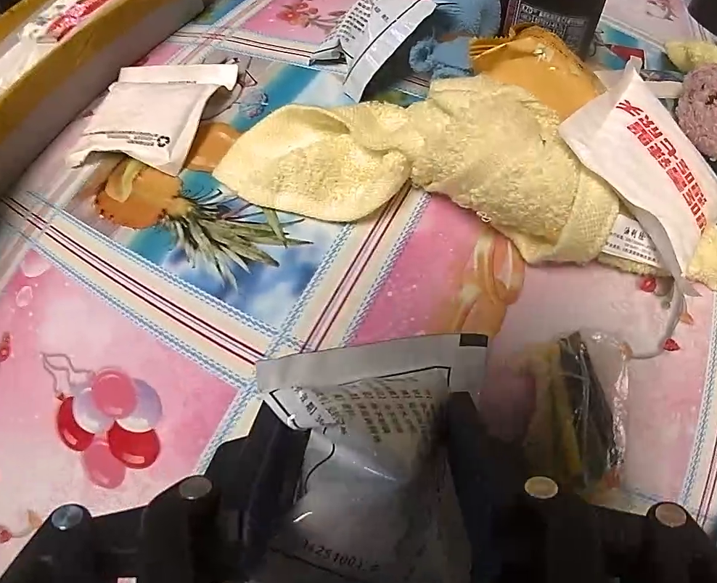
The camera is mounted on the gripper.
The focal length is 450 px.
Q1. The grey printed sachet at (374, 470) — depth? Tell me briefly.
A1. Roughly 9.7 cm.

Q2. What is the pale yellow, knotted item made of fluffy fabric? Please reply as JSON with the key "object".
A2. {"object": "towel"}

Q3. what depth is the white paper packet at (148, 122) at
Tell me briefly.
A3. Roughly 17.6 cm from the viewpoint.

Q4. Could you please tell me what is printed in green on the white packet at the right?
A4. The large printing there is red, not green.

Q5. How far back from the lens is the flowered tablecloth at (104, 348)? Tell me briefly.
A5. I'd say 14.2 cm.

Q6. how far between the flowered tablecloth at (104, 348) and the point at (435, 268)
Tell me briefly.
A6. roughly 12.1 cm

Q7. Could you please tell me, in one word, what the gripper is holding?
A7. Packet

